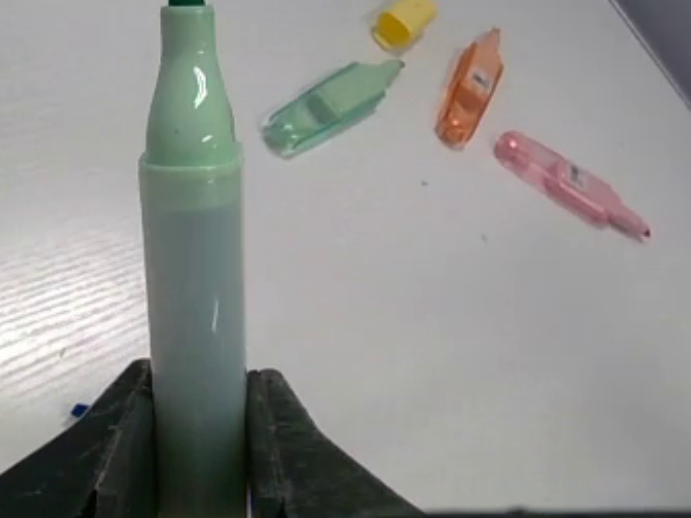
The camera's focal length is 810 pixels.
For this image, determine the depth of the spot at x=502, y=72. (in cm)
Answer: 54.1
For this image, determine the depth of the spot at x=184, y=79. (in cm)
Answer: 10.5
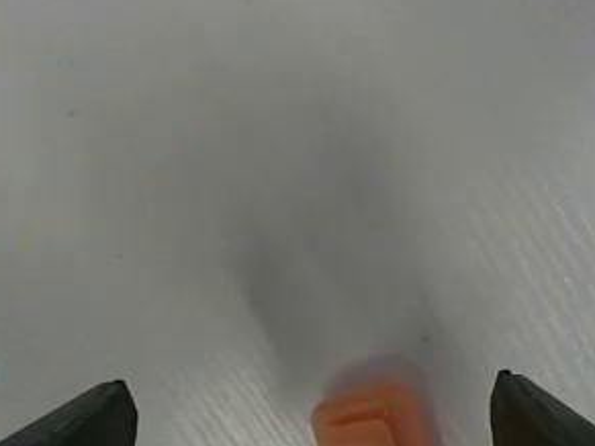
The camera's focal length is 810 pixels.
For this image, determine the depth of the spot at x=291, y=54. (in cm)
Answer: 18.5
For this image, determine the depth of the spot at x=217, y=383. (in cm)
Answer: 19.6
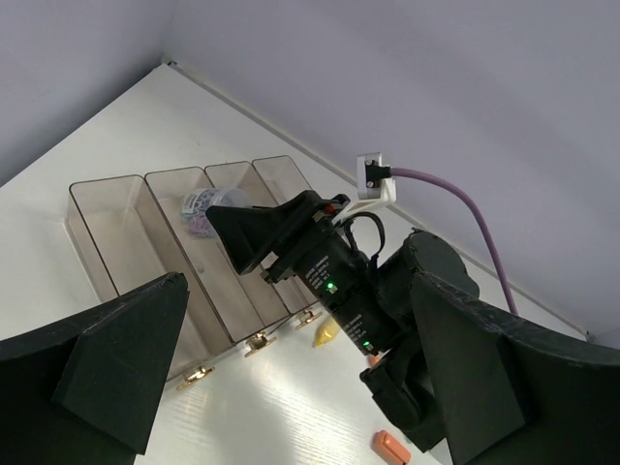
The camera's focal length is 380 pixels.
For this image, determine the depth of the spot at x=106, y=394. (in cm)
Answer: 9.3
For this image, determine the depth of the spot at x=269, y=165. (in cm)
Answer: 58.1
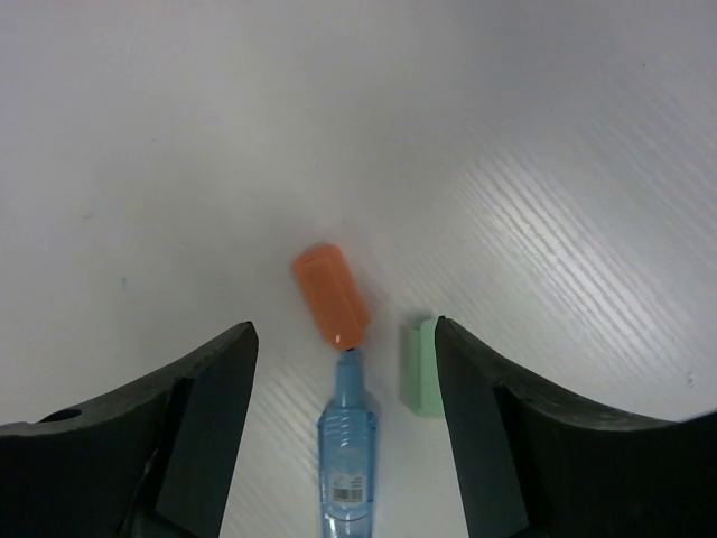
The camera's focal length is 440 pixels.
For this image, determine the depth of the spot at x=58, y=137. (in cm)
Answer: 21.4
For this image, determine the depth of the spot at x=83, y=46. (in cm)
Answer: 21.0
